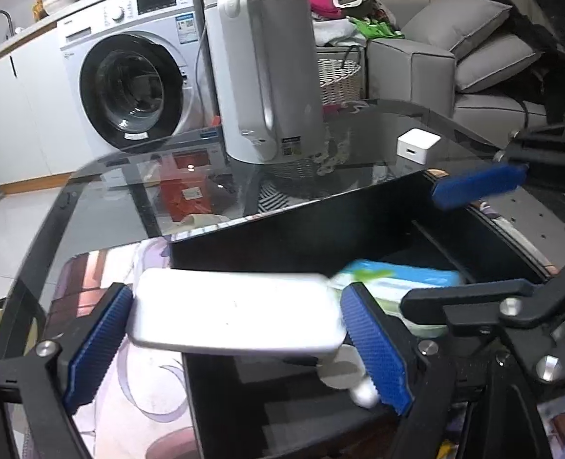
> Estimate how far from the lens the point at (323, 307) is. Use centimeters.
12.0 cm.
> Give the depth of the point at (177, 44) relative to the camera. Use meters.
0.860 m.
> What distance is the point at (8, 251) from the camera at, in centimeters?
93.4 cm.
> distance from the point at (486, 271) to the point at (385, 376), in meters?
0.122 m.
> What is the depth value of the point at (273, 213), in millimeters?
166 mm.
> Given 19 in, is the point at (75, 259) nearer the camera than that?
Yes.
